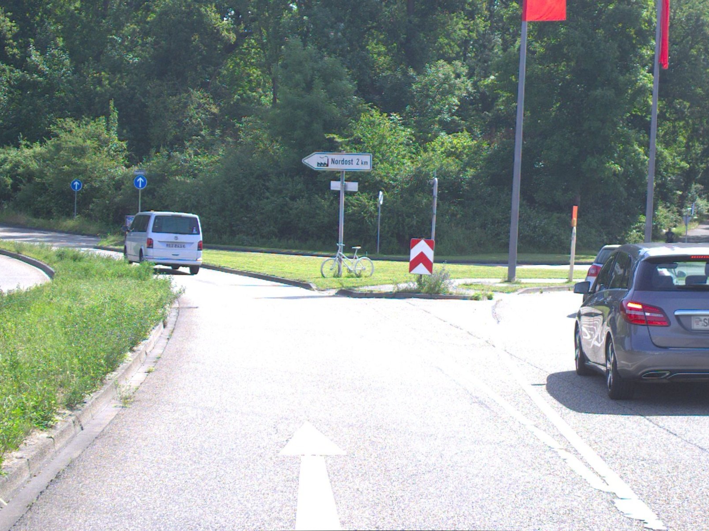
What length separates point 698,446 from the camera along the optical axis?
11.8m

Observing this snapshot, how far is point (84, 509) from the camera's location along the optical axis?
27.8 feet

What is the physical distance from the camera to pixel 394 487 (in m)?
9.48

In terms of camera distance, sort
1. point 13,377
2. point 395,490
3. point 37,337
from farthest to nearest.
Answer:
point 37,337
point 13,377
point 395,490

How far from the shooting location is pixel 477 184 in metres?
75.5

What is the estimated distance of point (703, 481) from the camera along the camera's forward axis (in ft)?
32.4

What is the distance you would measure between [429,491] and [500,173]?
225ft

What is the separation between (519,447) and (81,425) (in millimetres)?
3268

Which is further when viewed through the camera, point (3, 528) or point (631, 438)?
point (631, 438)

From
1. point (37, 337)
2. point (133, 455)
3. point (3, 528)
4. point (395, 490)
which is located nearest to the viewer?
point (3, 528)

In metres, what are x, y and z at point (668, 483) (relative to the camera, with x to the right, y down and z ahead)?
(2.03, 1.40, 9.75)

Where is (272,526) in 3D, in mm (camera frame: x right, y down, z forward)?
(-436, 1382, 8095)

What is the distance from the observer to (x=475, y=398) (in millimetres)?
14827

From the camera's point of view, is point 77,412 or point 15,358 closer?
point 77,412

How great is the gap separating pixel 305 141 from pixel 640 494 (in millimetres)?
69746

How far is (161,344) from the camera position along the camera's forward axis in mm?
19094

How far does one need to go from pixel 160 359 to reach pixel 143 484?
8912mm

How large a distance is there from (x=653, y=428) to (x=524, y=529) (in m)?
4.88

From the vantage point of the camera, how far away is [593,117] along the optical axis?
78.1 m

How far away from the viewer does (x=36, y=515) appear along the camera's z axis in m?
8.48

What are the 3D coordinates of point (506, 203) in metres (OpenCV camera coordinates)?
(7.74, -3.15, 77.38)

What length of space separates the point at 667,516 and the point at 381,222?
6439cm

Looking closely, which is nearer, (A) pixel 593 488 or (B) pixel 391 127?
(A) pixel 593 488
